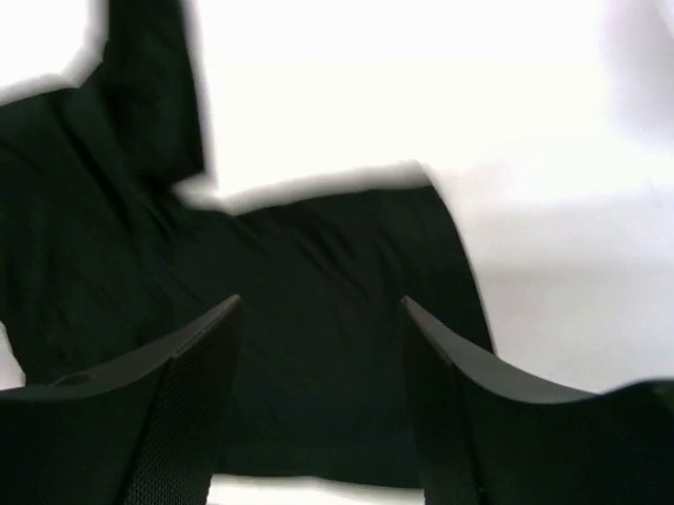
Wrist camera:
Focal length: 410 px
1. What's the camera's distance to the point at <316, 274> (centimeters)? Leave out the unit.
32.8
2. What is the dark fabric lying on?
The dark fabric is lying on a white surface.
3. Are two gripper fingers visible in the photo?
Yes, two are visible.
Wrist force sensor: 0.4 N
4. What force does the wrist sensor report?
0.4 N
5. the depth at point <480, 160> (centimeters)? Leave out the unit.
26.3
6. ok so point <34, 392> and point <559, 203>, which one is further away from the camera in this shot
point <559, 203>
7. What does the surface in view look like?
It is a plain, bright white surface.
